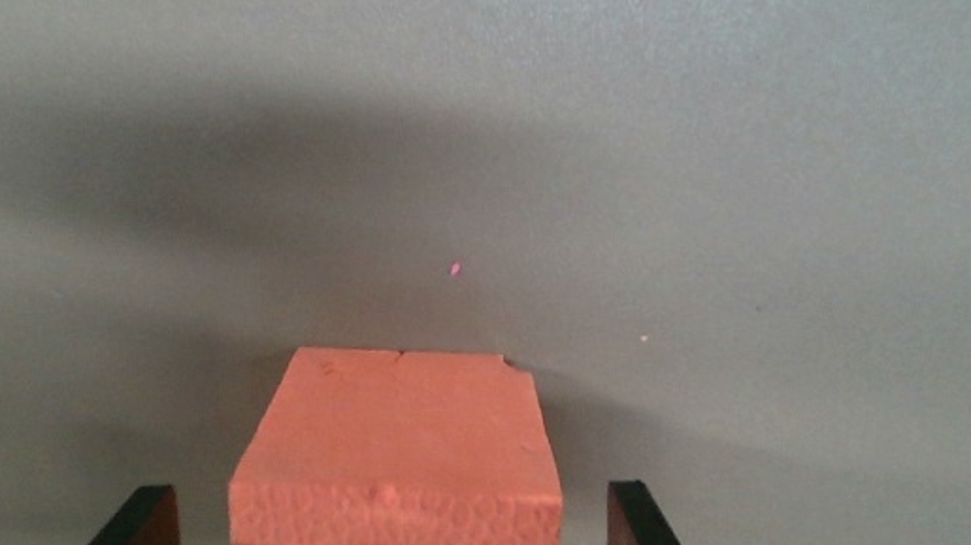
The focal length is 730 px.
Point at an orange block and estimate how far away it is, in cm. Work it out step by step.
Pixel: (394, 489)
Endpoints: (230, 513), (560, 513)
Span in the image = 560 - 230 = 330 px
True span ~ 5.7 cm
Distance from the camera = focal length * true span / span in the image = 730 * 5.7 / 330 = 12.6 cm
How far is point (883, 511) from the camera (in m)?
0.196
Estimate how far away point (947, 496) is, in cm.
19.5
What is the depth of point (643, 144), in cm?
16.9
